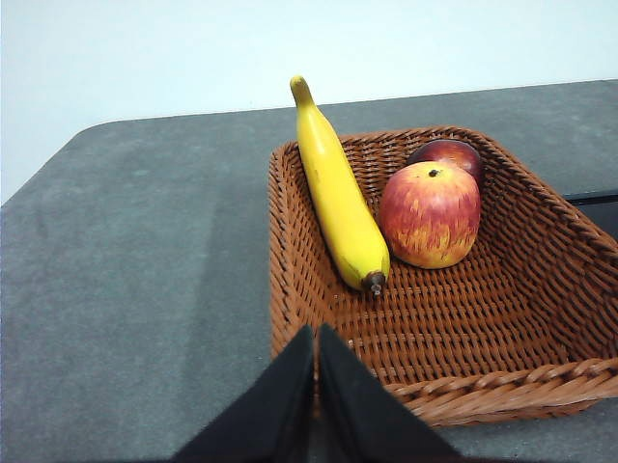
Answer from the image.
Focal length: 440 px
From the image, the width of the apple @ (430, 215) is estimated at 70 mm.
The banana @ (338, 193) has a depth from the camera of 326 mm.
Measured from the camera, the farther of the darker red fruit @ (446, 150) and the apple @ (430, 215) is the darker red fruit.
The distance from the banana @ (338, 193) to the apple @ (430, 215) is 72 mm.
